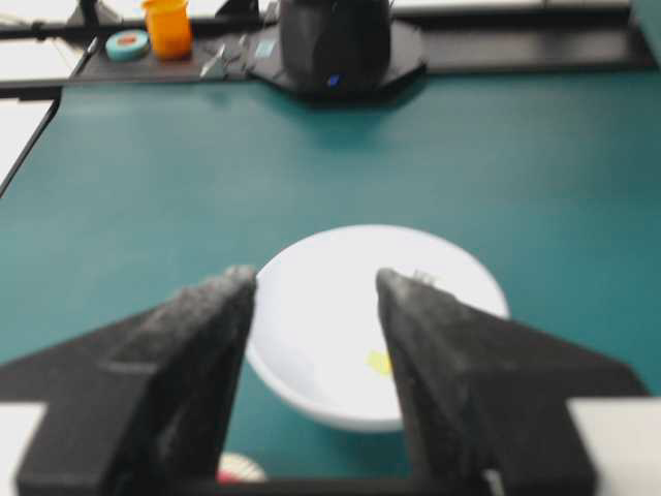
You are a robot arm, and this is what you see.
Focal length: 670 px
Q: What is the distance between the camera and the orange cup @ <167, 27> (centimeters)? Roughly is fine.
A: 79 centimeters.
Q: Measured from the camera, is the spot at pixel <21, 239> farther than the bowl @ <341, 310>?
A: Yes.
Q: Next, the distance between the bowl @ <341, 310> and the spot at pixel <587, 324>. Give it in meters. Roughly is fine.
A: 0.17 meters.
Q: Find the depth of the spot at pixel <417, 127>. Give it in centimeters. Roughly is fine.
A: 65 centimeters.
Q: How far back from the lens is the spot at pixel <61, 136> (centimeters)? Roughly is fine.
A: 66 centimeters.
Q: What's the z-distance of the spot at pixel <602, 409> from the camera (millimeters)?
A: 78 millimeters.
